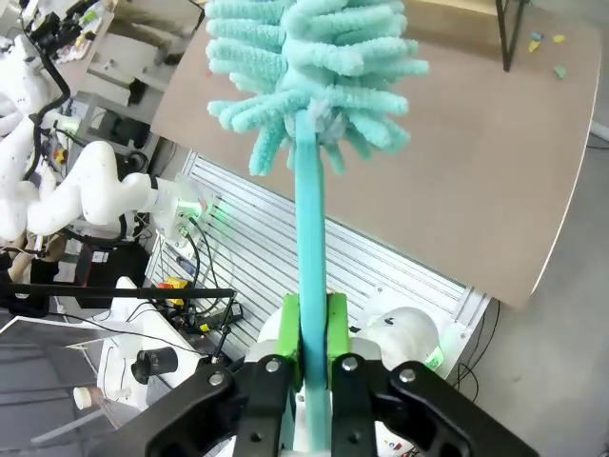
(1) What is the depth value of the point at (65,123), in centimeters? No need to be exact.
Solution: ~180 centimeters
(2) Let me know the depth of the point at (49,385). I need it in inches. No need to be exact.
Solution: ~105 inches
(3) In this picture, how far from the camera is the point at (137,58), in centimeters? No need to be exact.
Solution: ~309 centimeters
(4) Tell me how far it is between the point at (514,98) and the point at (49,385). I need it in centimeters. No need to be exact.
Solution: ~416 centimeters
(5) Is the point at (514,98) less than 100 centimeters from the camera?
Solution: yes
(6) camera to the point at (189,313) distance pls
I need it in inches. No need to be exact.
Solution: ~41 inches
